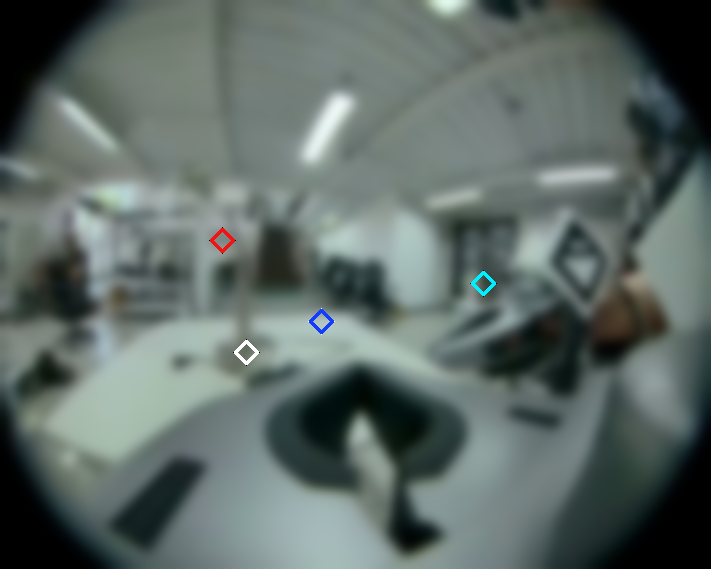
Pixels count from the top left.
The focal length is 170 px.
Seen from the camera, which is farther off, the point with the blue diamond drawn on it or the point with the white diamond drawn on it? the point with the blue diamond drawn on it
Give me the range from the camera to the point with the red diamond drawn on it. 4.04 meters
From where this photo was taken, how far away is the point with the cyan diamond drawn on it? 1.31 meters
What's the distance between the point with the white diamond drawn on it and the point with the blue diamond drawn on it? 0.36 meters
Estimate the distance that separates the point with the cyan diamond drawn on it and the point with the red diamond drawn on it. 5.87 meters
